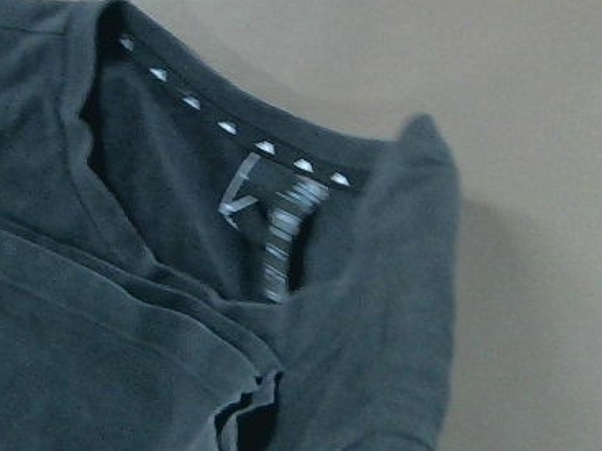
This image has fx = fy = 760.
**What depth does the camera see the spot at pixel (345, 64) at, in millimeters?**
336

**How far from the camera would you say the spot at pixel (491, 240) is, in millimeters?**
342

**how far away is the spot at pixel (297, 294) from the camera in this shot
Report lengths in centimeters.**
33.2

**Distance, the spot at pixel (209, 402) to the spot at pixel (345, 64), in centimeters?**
16.2

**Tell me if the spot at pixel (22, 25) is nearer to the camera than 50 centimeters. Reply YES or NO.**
YES

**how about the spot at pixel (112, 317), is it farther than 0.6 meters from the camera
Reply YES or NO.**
NO

